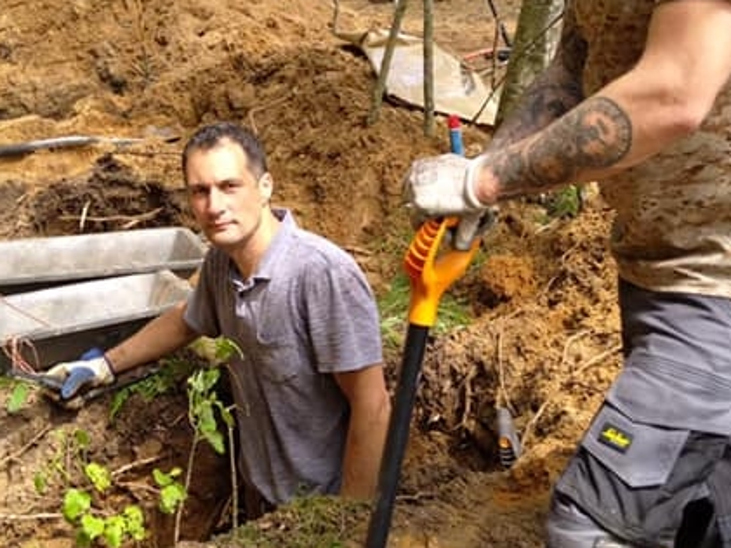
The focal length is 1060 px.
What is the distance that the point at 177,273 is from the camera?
4.46m

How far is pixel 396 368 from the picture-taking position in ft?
12.4

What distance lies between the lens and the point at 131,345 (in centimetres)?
359

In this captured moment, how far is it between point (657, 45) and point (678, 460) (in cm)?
73

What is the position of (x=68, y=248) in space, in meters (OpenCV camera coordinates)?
(-1.29, -0.11, 4.55)

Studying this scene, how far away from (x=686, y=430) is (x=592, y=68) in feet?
2.29

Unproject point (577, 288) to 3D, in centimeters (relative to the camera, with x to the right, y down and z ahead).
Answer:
(80, 5, 406)

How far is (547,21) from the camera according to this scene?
14.6 feet

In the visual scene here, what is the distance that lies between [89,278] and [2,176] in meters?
1.39

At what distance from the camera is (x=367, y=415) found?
303 centimetres

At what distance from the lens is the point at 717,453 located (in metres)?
1.99

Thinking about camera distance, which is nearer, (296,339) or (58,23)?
(296,339)

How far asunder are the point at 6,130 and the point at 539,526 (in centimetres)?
457

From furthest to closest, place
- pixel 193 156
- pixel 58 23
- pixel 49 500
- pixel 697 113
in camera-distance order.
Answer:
pixel 58 23
pixel 49 500
pixel 193 156
pixel 697 113

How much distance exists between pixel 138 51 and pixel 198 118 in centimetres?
143

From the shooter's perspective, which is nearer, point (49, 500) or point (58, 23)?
point (49, 500)

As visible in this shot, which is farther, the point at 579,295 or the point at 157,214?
the point at 157,214

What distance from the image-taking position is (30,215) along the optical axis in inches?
204

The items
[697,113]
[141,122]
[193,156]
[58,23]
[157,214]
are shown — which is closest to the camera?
[697,113]

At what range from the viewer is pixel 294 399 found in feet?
10.3

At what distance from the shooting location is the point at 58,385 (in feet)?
12.1

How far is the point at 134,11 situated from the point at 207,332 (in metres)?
4.74

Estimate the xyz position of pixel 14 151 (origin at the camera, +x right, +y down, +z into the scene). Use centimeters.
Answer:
(-193, -67, 574)
